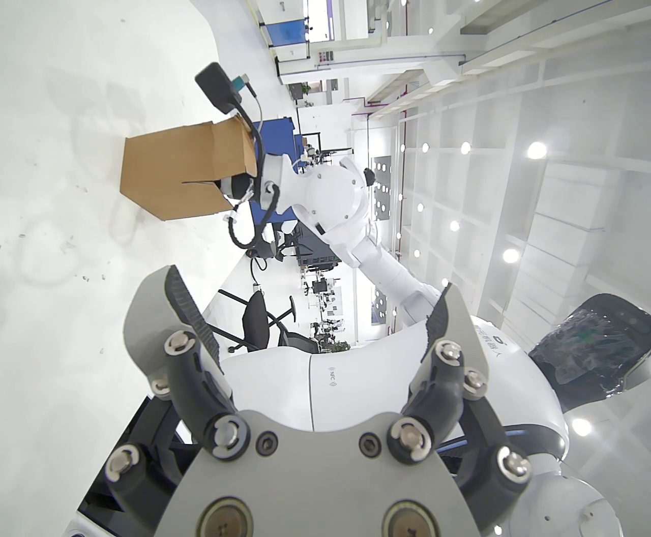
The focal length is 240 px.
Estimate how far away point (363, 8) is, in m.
4.223
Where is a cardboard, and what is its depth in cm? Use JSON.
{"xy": [170, 168], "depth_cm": 28.6}
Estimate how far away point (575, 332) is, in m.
0.443
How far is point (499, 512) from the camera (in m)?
0.051
